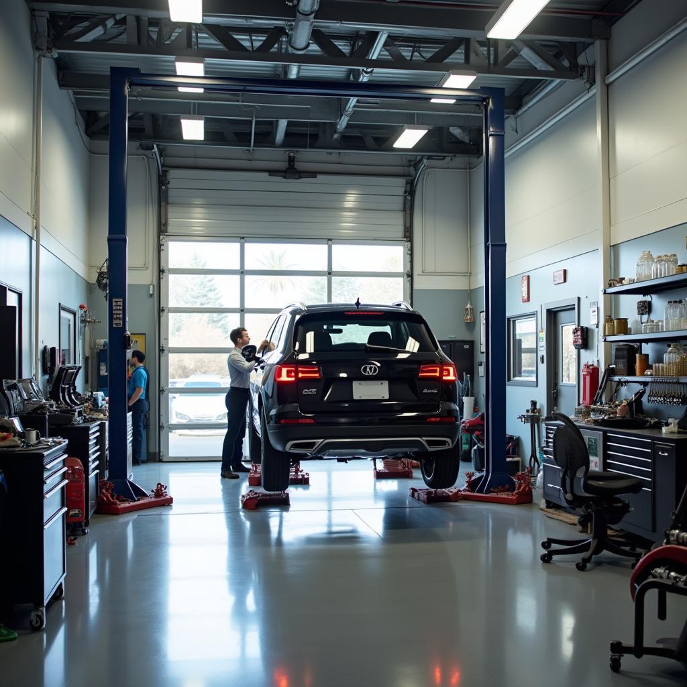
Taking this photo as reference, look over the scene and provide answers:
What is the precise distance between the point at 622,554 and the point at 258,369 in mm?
3749

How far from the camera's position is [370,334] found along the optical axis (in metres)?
5.93

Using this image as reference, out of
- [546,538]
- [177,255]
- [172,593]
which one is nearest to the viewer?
[172,593]

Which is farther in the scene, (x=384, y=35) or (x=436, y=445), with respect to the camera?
(x=384, y=35)

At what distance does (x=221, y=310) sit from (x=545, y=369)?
5.17m

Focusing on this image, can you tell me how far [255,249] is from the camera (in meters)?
11.6

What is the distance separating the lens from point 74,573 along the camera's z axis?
457 cm

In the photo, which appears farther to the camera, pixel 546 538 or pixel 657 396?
pixel 657 396

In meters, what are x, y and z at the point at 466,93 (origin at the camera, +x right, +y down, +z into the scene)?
(1.27, -2.58, 7.29)

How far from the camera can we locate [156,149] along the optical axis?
11.1m

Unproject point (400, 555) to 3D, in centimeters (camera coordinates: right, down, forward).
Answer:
(40, 149, 498)

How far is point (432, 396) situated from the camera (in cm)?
563

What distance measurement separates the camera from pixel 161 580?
4.37 m

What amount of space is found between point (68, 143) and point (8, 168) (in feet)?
10.5

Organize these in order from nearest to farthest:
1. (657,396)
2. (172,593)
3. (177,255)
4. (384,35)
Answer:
(172,593)
(657,396)
(384,35)
(177,255)

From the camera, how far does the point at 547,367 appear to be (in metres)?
9.15

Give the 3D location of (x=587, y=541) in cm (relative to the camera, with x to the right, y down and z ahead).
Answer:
(167, 135, 483)

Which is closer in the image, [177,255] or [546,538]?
[546,538]

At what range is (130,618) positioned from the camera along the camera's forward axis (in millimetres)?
3678

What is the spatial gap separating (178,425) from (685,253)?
774 cm

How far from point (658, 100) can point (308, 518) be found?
510 centimetres

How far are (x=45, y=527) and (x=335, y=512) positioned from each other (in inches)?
129

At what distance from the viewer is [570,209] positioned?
8555 mm
